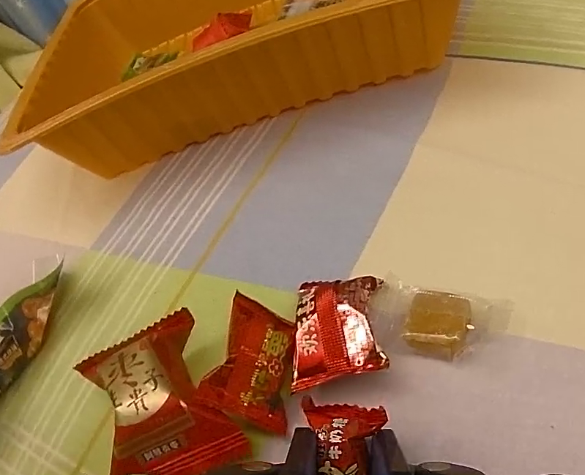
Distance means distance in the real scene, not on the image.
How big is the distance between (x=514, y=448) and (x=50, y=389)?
0.199m

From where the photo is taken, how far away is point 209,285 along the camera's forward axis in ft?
0.785

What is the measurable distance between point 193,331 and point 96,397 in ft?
0.172

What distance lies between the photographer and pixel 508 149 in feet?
0.781

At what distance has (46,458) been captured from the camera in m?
0.206

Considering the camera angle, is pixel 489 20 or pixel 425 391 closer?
pixel 425 391

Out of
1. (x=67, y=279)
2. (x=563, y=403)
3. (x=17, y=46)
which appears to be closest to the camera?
(x=563, y=403)

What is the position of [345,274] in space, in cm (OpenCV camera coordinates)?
(2.1, 1.5, 22.0)

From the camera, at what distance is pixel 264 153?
0.947ft

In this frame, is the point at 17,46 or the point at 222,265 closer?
the point at 222,265

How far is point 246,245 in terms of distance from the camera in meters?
0.248

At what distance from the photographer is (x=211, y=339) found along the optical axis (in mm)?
220

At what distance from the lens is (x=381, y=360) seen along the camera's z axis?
17.6cm

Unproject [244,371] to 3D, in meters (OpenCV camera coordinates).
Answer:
(-0.017, 0.045, 0.182)

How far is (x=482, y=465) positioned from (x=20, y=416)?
7.97 inches

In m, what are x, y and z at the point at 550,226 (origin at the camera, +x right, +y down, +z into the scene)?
(0.103, -0.007, 0.203)

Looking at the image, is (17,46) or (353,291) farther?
(17,46)

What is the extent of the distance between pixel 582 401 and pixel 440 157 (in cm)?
13.2

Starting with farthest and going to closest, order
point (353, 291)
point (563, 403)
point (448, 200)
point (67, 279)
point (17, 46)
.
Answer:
point (17, 46) > point (67, 279) > point (448, 200) > point (353, 291) > point (563, 403)

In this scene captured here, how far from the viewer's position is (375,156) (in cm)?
26.0

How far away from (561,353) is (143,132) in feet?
0.773

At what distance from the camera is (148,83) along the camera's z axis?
0.250 meters

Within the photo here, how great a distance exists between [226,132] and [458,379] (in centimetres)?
19.8
